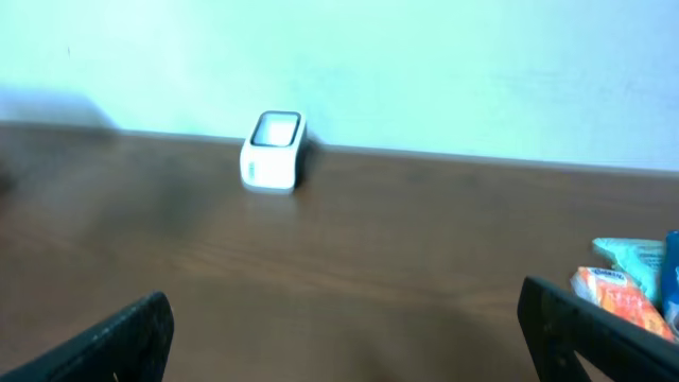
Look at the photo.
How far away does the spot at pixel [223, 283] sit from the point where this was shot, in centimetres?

39.1

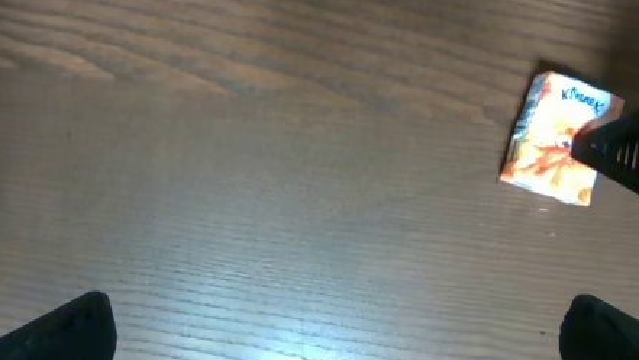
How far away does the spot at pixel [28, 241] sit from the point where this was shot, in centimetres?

30.4

